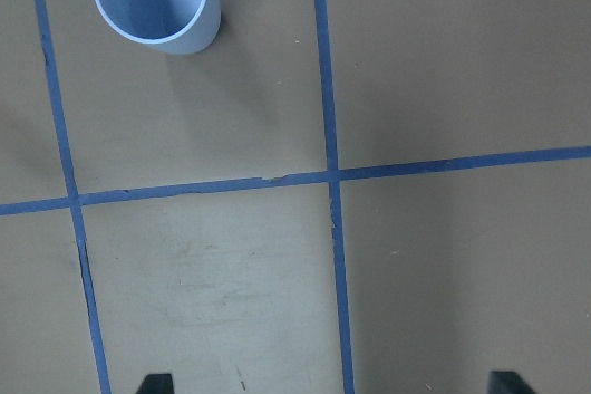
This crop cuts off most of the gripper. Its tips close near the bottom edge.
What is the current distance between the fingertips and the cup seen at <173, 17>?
38.3 centimeters
